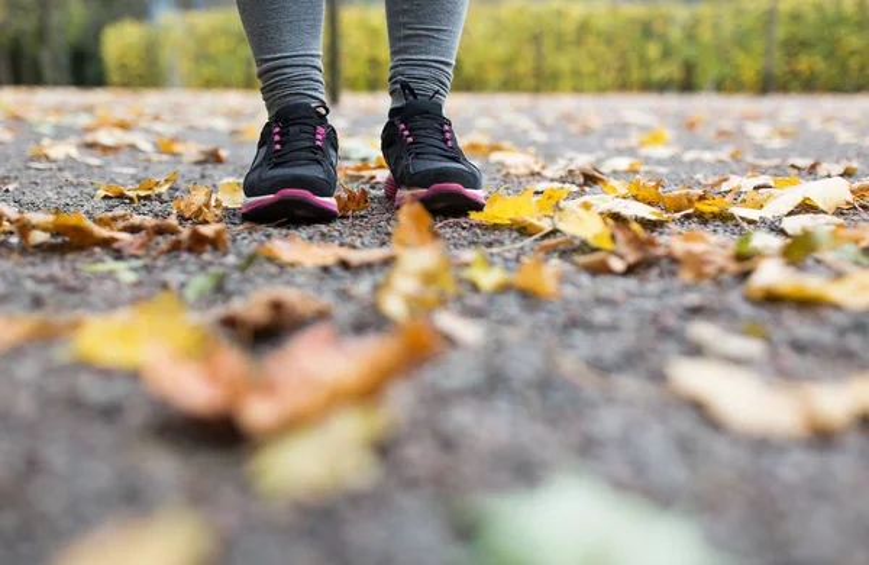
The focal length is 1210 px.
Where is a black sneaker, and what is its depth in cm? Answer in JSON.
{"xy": [427, 160], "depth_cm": 103.7}
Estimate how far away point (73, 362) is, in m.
0.667
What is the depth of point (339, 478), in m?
0.586
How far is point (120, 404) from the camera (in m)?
0.634
